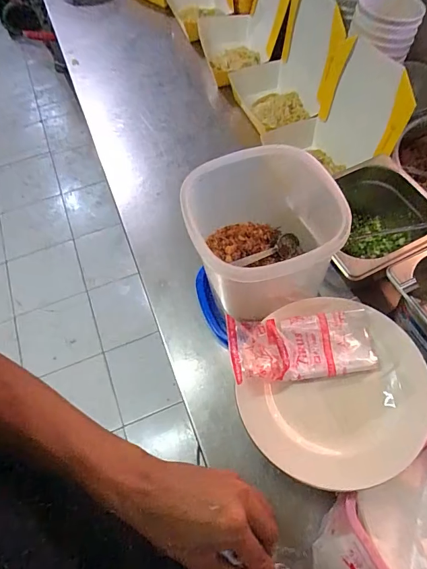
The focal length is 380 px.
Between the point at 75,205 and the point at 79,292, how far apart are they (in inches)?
22.28

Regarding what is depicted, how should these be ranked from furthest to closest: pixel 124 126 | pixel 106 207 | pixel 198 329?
pixel 106 207, pixel 124 126, pixel 198 329

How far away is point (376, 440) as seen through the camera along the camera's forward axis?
35.2 centimetres

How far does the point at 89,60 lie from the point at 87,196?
3.472 ft

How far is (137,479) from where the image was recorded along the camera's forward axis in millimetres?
303

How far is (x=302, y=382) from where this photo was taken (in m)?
0.396

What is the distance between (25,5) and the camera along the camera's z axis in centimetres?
184.8

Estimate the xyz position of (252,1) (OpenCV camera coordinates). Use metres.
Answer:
(0.094, -0.658, 0.921)

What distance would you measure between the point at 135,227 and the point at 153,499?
1.499 ft

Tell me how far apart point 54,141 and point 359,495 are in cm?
226.5

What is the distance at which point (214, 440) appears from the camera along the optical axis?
0.472 metres

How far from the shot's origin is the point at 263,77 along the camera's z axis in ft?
2.647

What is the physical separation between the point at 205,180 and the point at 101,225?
4.738 ft

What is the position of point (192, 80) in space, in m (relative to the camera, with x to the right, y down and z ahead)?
(-0.042, -0.435, 0.846)

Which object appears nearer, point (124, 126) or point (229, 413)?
point (229, 413)

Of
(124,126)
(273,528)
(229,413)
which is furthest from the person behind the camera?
(124,126)

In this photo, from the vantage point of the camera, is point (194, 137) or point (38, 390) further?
point (194, 137)

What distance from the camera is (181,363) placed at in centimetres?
53.4

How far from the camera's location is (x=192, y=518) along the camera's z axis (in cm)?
27.9

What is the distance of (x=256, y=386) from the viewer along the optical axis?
0.391m

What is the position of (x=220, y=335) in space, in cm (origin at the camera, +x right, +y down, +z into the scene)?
(1.1, 7.3, 53.1)

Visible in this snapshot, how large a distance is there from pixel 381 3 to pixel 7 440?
73.0 centimetres

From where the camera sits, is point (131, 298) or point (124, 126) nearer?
point (124, 126)
